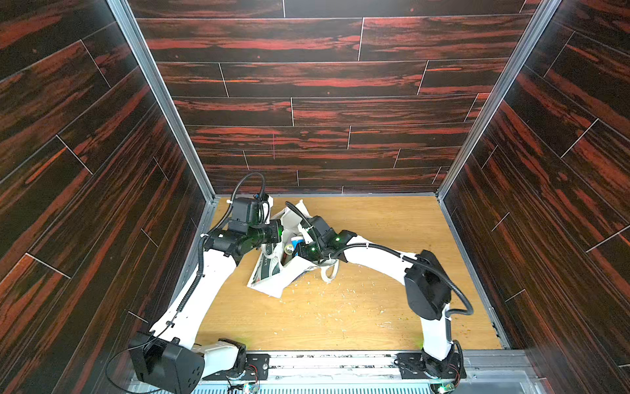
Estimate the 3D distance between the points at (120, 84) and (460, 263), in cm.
132.6
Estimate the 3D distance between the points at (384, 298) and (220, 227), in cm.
64.3
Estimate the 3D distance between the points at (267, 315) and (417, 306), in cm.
53.7
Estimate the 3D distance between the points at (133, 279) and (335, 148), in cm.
84.5
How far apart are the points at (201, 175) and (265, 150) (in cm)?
33.8
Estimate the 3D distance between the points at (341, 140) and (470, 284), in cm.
76.6
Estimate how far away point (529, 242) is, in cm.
74.2
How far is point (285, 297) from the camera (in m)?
0.903
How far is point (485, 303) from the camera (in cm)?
92.4
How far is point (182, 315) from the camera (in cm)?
41.7
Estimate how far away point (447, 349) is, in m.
0.633
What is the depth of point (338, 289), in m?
0.915
